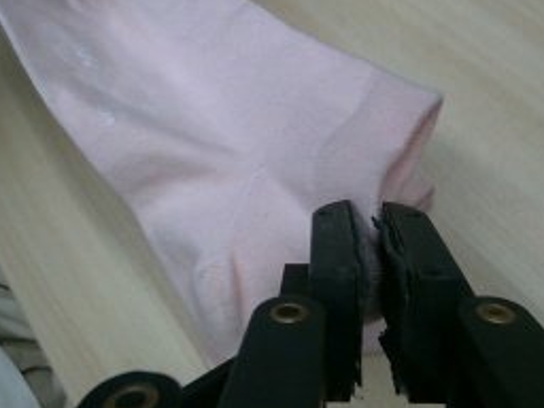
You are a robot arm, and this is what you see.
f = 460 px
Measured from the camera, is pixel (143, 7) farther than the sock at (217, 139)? yes
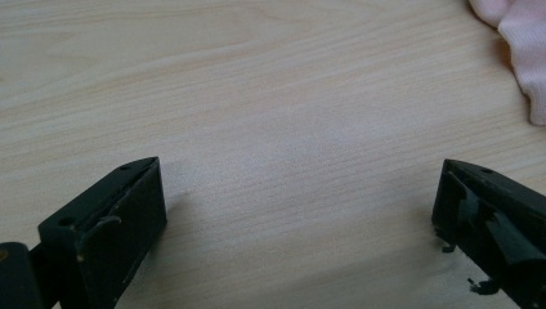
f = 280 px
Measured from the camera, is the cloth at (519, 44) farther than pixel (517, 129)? yes
